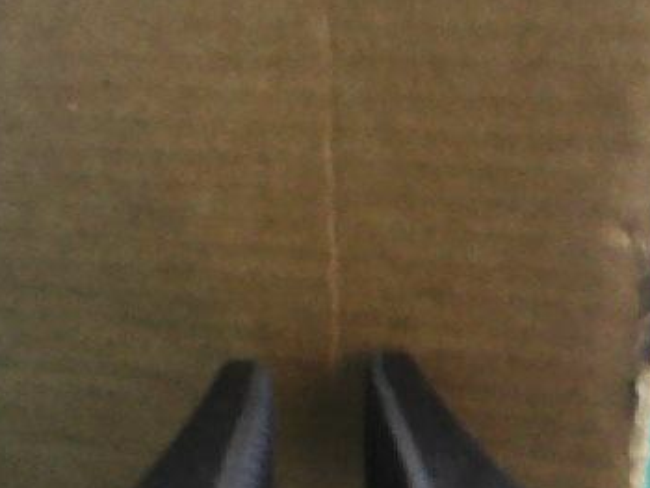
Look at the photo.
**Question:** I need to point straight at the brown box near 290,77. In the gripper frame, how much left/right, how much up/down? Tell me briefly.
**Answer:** Go 0.2 in to the left and 1.7 in up.

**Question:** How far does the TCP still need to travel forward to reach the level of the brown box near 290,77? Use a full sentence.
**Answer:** To be level with the brown box near 290,77, the gripper must still advance 0.4 in.

